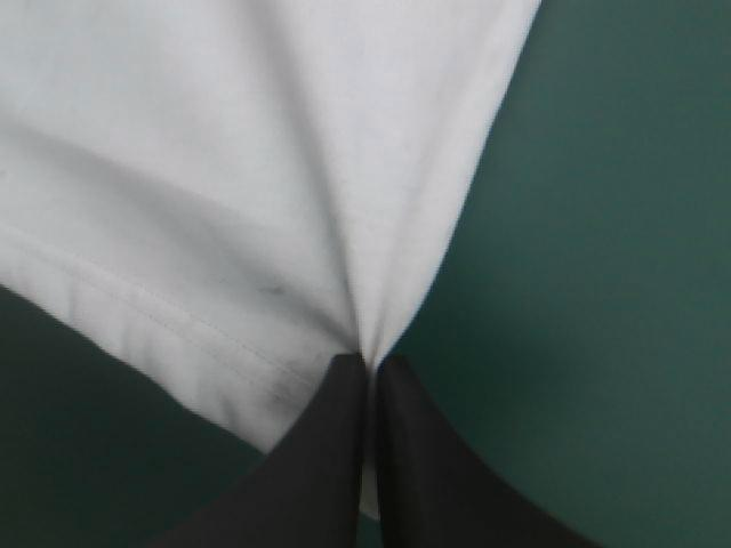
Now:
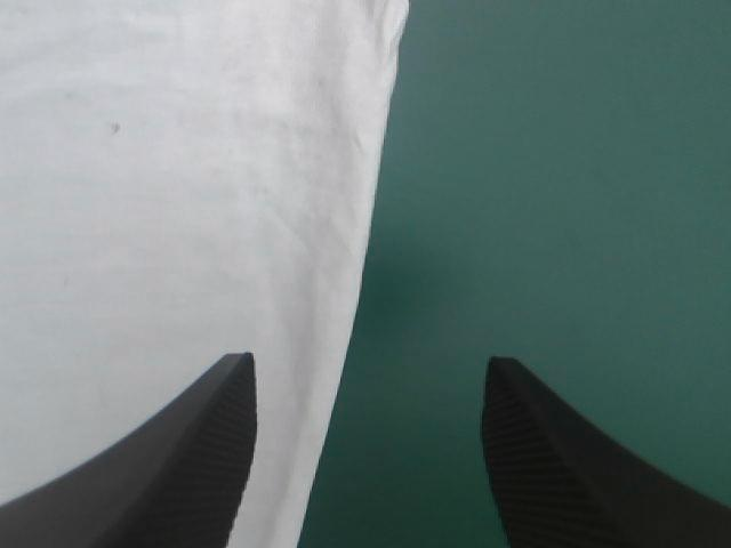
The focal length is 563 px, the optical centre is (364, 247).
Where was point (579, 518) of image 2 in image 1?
on the gripper
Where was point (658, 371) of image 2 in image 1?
out of view
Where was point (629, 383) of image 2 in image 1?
out of view
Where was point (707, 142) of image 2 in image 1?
out of view
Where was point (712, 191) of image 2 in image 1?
out of view
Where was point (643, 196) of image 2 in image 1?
out of view
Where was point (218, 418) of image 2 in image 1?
on the gripper
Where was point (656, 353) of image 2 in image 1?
out of view
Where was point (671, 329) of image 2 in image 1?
out of view
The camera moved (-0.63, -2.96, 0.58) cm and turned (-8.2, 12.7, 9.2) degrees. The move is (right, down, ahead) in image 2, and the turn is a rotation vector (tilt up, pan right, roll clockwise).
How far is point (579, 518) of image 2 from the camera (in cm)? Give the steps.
Match in image 1: it moves with the camera, so can't triangulate
Estimated depth: about 7.4 cm
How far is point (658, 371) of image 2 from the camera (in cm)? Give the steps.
Match in image 1: out of view, so can't triangulate
Estimated depth: about 21.1 cm
